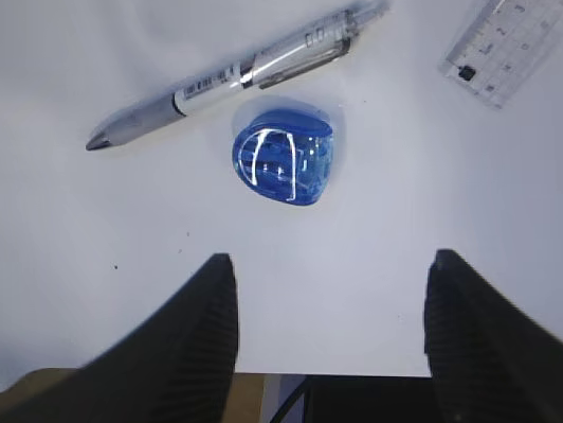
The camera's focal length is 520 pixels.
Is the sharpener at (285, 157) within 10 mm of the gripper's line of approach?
No.

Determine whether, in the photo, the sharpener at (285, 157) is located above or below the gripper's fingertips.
Above.

